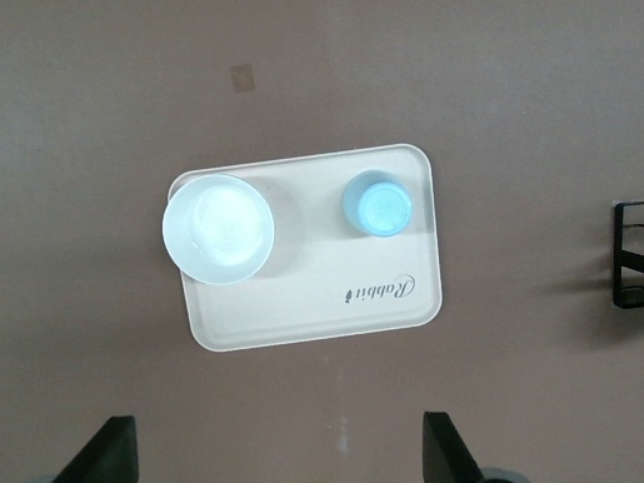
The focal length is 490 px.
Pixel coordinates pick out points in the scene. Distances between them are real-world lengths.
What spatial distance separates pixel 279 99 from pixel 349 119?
8.3 cm

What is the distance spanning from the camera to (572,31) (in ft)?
1.80

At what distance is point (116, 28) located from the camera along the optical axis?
0.53 m

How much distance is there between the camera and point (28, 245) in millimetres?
565

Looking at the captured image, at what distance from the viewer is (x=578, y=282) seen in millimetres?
602

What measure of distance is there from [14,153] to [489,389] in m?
0.64

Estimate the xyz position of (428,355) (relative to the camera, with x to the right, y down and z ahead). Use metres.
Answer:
(0.133, 0.143, 0.610)

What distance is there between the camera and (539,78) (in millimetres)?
557

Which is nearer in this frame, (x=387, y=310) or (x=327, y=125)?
(x=327, y=125)

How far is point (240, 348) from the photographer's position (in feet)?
1.96

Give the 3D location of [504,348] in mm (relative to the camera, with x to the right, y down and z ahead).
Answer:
(229, 134, 612)

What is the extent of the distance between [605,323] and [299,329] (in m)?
0.39

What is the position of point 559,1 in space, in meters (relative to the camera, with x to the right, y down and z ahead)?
(0.267, -0.269, 0.544)

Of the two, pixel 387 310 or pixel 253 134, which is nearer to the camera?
pixel 253 134

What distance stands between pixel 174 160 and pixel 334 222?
0.653 feet

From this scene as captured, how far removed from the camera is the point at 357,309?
594 millimetres

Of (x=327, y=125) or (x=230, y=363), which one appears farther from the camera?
(x=230, y=363)

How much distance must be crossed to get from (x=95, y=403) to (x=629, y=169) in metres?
0.71

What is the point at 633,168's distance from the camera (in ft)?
1.90

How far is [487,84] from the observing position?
1.824ft

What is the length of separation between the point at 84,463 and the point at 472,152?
1.744 ft
